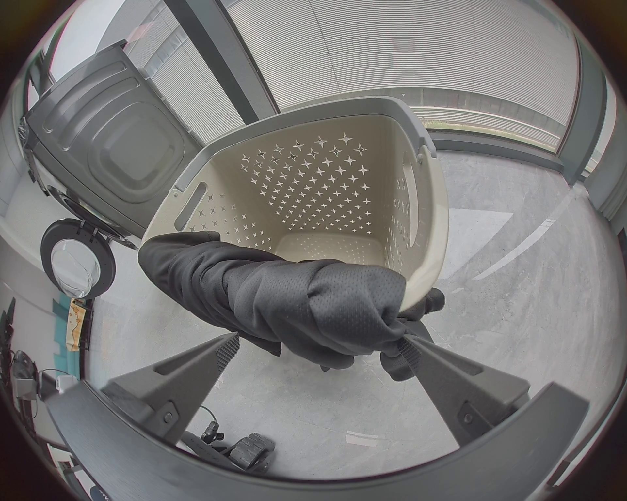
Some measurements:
Need depth of the point at 436,132 from the camera.
~50.7 cm.
Do you think the point at 449,169 or the point at 238,137 is closer to the camera?
The point at 238,137.
Estimate the camera's range to the point at 232,326.
~16.5 cm.
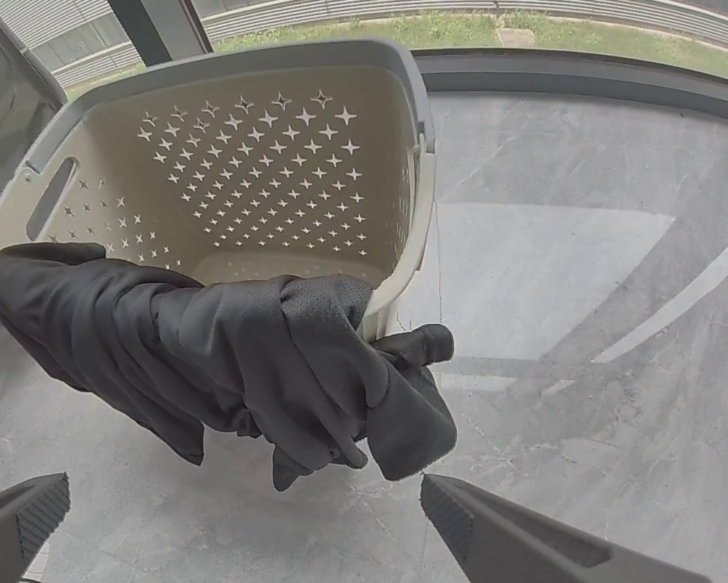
Need depth of the point at 87,102 from the camera.
~31.1 cm.
Do you think the point at 163,373 or the point at 120,17 is closer to the camera?
The point at 163,373.
Estimate the camera's range to the point at 357,406.
~21.7 cm.
